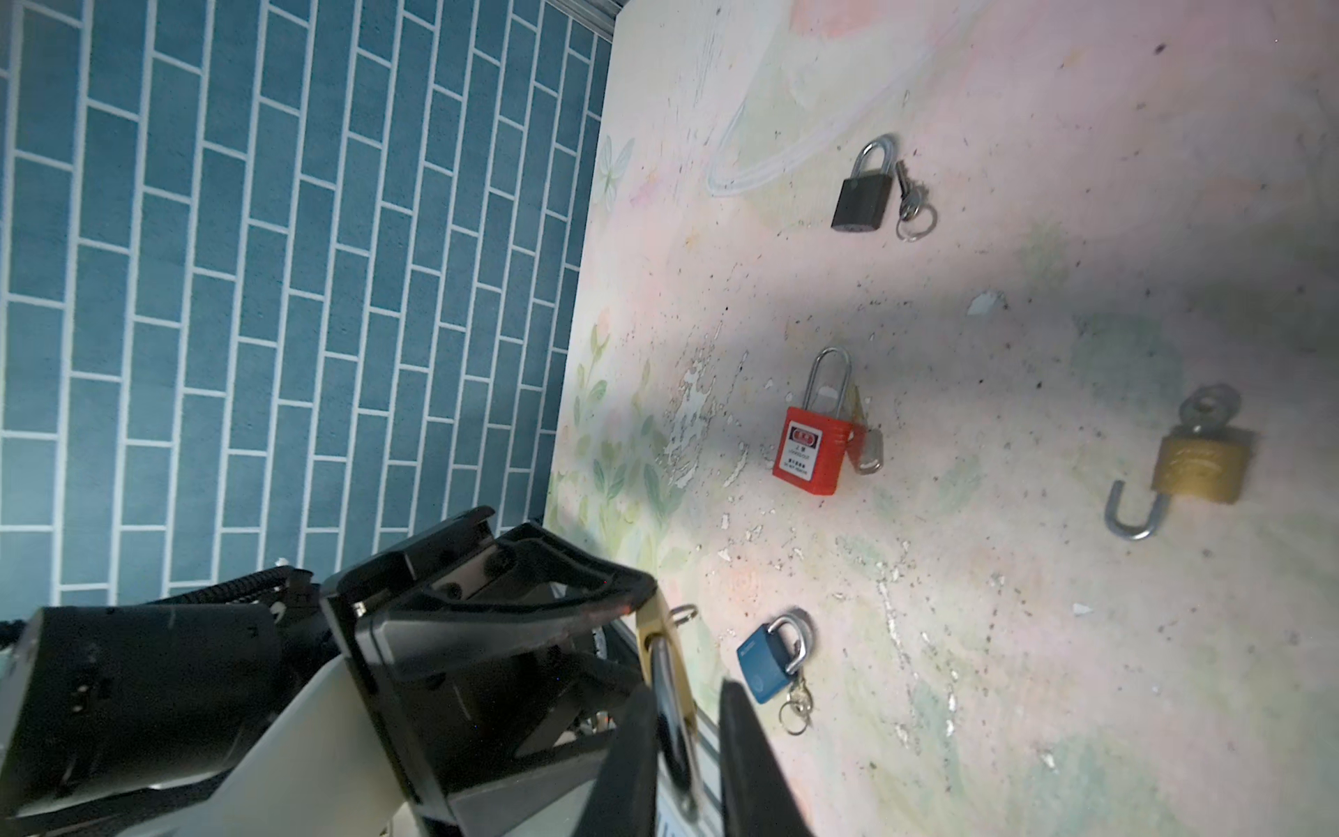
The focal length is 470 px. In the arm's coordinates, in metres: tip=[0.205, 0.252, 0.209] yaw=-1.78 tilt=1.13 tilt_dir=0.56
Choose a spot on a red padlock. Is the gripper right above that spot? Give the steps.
Red padlock: at (816, 437)
Spot straight below the gripper: (1053, 628)
Error right in the image ≈ -0.099 m
Error up in the image ≈ 0.096 m
Image right, in the arm's axes = (cos(yaw), sin(yaw)) = (cos(-1.78), sin(-1.78)) = (-0.208, -0.978)
Image up, in the arm's axes = (-sin(yaw), cos(yaw)) = (0.978, -0.208)
Move = error right · image right + error up · image up = -0.099 · (-0.208, -0.978) + 0.096 · (0.978, -0.208) = (0.114, 0.077) m
Target = tip + move = (0.205, 0.252) + (0.114, 0.077) = (0.319, 0.329) m
Length of the move = √(0.114² + 0.077²) = 0.138 m
Lined up (within 0.02 m)? 0.138 ≥ 0.02, so no
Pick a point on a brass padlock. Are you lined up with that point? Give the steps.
Brass padlock: at (1201, 460)
Spot straight below the gripper: (1053, 628)
Error right in the image ≈ 0.057 m
Error up in the image ≈ 0.059 m
Image right, in the arm's axes = (cos(yaw), sin(yaw)) = (cos(-1.78), sin(-1.78)) = (-0.208, -0.978)
Image up, in the arm's axes = (-sin(yaw), cos(yaw)) = (0.978, -0.208)
Move = error right · image right + error up · image up = 0.057 · (-0.208, -0.978) + 0.059 · (0.978, -0.208) = (0.046, -0.068) m
Target = tip + move = (0.205, 0.252) + (0.046, -0.068) = (0.251, 0.184) m
Length of the move = √(0.046² + (-0.068)²) = 0.082 m
Lined up (within 0.02 m)? 0.082 ≥ 0.02, so no
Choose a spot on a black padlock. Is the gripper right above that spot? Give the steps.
Black padlock: at (862, 201)
Spot straight below the gripper: (1053, 628)
Error right in the image ≈ -0.054 m
Error up in the image ≈ 0.227 m
Image right, in the arm's axes = (cos(yaw), sin(yaw)) = (cos(-1.78), sin(-1.78)) = (-0.208, -0.978)
Image up, in the arm's axes = (-sin(yaw), cos(yaw)) = (0.978, -0.208)
Move = error right · image right + error up · image up = -0.054 · (-0.208, -0.978) + 0.227 · (0.978, -0.208) = (0.233, 0.006) m
Target = tip + move = (0.205, 0.252) + (0.233, 0.006) = (0.438, 0.258) m
Length of the move = √(0.233² + 0.006²) = 0.233 m
Lined up (within 0.02 m)? 0.233 ≥ 0.02, so no
